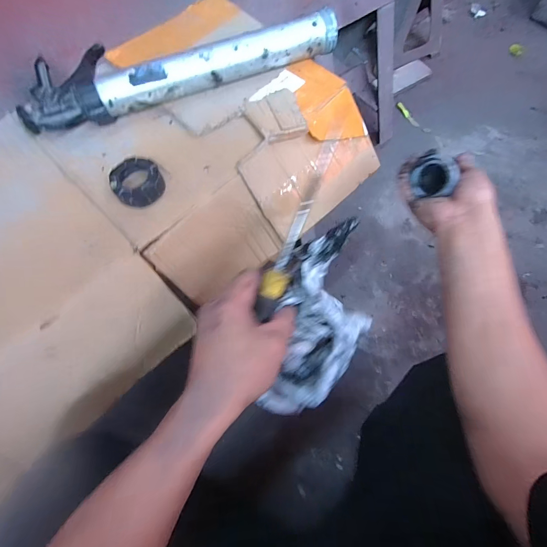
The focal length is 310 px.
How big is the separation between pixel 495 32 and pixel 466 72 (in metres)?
0.175

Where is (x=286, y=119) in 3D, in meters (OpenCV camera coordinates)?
(0.019, -0.227, 0.452)

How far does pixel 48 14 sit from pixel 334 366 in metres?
0.708

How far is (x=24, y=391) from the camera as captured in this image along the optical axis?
35.9cm

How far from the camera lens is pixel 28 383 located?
358mm

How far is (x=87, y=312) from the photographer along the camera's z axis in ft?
1.234

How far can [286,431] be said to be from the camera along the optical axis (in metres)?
0.606

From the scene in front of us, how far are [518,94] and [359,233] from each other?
80.2 cm

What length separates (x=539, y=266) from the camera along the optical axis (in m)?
0.754

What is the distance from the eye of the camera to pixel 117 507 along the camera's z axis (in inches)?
8.51

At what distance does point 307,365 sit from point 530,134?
3.463ft

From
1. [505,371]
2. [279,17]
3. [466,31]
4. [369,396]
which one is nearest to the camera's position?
[505,371]

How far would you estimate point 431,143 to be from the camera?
887 millimetres

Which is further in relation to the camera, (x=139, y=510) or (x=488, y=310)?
(x=488, y=310)

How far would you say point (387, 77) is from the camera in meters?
0.757

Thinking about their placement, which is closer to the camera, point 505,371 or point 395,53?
point 505,371

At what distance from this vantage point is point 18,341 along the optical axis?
34.4cm

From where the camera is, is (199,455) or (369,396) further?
(369,396)

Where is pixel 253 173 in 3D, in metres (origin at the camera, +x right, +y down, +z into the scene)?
(-0.028, -0.143, 0.440)

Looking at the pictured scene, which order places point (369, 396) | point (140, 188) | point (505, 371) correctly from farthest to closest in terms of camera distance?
point (369, 396)
point (140, 188)
point (505, 371)

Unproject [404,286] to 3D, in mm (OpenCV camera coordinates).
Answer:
(314, 31, 740)

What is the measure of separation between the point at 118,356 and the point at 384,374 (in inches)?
21.03

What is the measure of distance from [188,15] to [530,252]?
914 mm
